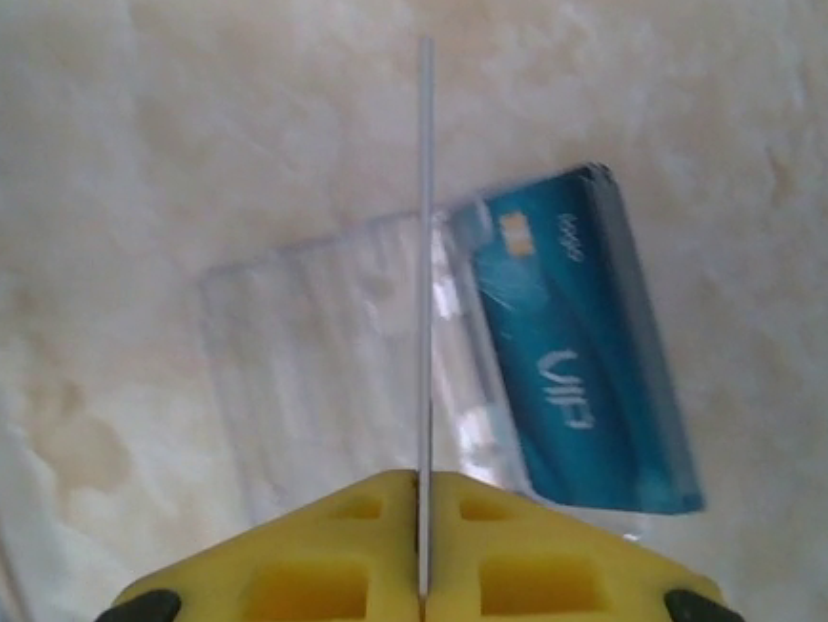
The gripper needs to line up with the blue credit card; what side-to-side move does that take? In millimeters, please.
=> 45 to the right
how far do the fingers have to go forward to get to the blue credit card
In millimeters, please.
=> 88
